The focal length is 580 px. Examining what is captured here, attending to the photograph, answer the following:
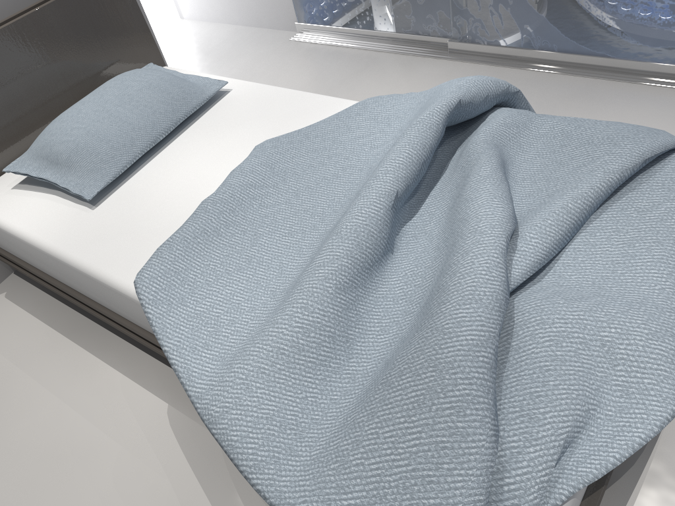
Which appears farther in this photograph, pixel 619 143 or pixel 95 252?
pixel 95 252

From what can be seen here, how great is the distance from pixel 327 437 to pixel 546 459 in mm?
374

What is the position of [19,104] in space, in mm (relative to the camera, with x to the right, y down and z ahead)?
(-1152, -538, 2117)

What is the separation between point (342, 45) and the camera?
10.7 ft

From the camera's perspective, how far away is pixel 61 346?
202 centimetres

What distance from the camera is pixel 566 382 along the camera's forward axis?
99cm

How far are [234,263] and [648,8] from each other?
1.97m

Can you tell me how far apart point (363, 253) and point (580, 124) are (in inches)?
28.3

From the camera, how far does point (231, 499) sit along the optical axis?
150 centimetres

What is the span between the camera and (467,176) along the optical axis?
142 centimetres

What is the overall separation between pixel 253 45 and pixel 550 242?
2.77 meters

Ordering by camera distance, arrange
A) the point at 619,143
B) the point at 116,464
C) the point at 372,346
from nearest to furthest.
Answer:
the point at 372,346 → the point at 619,143 → the point at 116,464

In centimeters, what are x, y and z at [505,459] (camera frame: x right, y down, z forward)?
(27, 33, 93)

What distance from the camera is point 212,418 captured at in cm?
115

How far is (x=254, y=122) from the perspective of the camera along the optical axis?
201 centimetres

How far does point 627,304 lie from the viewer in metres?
1.11

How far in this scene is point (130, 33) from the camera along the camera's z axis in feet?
7.84

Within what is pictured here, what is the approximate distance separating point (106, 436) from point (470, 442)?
4.03ft

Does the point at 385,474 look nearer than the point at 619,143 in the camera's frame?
Yes

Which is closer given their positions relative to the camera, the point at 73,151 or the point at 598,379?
the point at 598,379

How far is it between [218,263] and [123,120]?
79 cm

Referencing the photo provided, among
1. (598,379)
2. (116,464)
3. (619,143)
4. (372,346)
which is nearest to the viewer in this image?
(598,379)

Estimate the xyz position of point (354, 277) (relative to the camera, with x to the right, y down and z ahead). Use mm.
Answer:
(36, 53, 1250)
